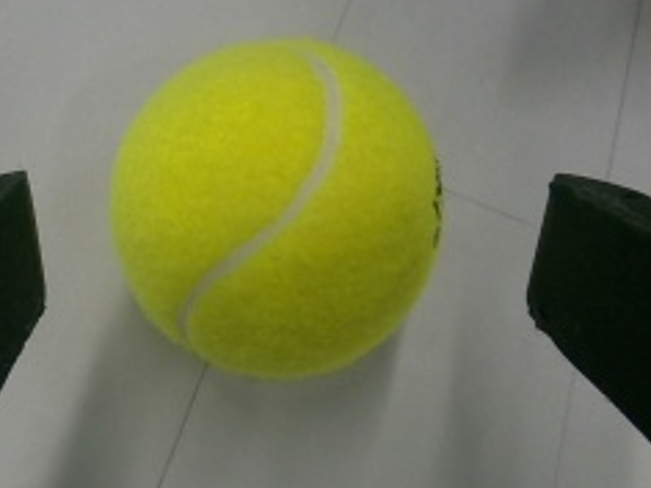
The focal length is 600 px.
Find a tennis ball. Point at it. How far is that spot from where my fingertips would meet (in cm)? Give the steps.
Where the fingertips would meet: at (274, 230), depth ≈ 10.8 cm
Tennis ball: at (279, 219), depth ≈ 9.4 cm
Ahead = object depth − fingertip depth = 9.4 − 10.8 = -1.4 cm
Right of the fingertips ≈ 0.0 cm
Down from the fingertips ≈ -0.1 cm
Distance = √(ahead² + right² + down²) = √((-1.4)² + 0.0² + (-0.1)²) = 1.4 cm
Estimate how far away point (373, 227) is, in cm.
9.6
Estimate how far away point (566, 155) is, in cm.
18.3
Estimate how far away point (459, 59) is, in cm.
18.8
